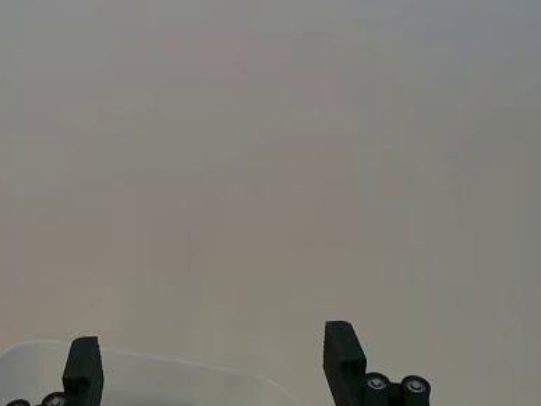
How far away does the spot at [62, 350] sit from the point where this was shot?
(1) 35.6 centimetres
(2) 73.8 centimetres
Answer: 1
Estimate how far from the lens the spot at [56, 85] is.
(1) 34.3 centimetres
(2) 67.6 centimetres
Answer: 1
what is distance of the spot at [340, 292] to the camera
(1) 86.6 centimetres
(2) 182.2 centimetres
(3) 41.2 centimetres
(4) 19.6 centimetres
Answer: 3
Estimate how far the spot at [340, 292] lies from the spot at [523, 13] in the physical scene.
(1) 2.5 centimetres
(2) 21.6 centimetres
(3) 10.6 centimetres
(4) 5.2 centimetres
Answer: 2
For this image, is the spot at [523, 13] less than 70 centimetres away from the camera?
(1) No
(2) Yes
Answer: 2
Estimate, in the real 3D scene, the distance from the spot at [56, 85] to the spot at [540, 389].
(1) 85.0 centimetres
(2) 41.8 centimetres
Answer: 2
